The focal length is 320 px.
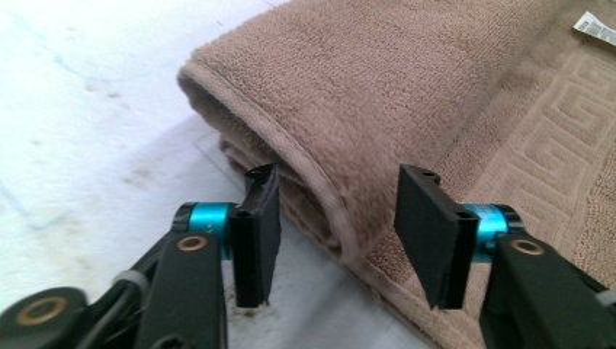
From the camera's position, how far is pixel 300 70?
0.412 ft

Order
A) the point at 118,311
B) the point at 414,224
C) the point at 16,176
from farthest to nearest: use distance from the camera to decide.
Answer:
the point at 16,176 → the point at 414,224 → the point at 118,311

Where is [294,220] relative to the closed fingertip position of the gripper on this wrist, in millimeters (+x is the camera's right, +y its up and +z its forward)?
(-16, -12, 20)

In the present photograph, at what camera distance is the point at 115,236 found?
0.413 feet

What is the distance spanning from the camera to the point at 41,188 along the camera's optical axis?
13.3 cm

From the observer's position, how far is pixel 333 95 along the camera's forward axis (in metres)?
0.123

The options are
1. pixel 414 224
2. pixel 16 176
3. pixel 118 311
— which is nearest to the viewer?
pixel 118 311

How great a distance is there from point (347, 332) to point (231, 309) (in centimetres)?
4.4

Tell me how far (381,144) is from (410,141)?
0.016m

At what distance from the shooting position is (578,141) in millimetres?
181

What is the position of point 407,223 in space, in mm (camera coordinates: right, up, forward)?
(30, -14, 94)

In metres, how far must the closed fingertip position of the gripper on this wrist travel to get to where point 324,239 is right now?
0.016

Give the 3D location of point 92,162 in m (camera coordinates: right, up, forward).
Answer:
(-0.098, 0.006, 0.143)

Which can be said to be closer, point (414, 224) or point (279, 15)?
point (414, 224)

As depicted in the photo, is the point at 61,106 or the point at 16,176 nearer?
the point at 16,176

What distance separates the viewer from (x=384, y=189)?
10.3 cm

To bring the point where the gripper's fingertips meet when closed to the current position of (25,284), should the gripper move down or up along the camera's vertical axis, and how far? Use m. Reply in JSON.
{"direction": "down", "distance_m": 0.032}

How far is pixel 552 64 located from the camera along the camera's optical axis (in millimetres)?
215

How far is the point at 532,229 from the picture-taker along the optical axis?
147 mm

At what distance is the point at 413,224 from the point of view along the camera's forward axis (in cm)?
9.0

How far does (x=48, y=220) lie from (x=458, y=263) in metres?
0.150

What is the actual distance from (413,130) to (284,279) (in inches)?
3.02

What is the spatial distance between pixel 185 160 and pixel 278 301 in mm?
77

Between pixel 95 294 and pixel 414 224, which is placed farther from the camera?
pixel 95 294

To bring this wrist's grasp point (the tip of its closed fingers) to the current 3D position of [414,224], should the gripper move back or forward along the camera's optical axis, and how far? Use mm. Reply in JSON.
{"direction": "back", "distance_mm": 24}

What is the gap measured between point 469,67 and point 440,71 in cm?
2.0

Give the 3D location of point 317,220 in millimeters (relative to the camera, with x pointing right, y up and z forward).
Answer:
(3, -15, 102)
